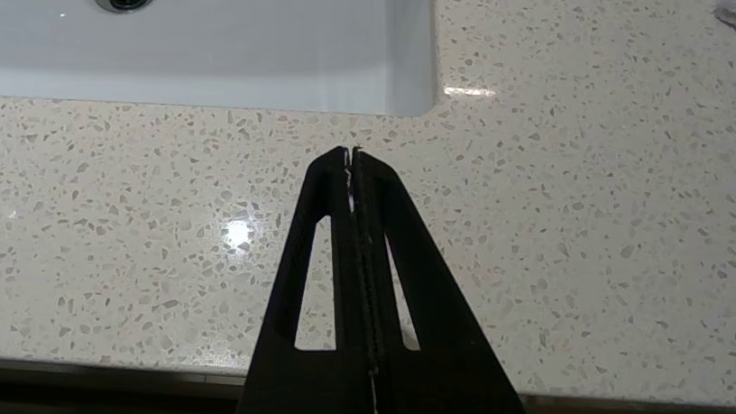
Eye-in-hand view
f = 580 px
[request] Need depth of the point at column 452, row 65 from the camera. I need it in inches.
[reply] 10.9 in.
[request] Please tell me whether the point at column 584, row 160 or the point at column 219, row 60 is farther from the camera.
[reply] The point at column 219, row 60.
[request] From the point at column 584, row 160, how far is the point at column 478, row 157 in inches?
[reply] 1.8 in.
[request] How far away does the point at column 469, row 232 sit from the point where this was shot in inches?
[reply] 9.6 in.
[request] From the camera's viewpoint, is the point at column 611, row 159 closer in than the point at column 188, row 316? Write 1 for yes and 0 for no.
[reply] 0
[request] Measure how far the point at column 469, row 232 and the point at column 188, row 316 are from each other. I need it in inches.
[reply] 4.6 in.
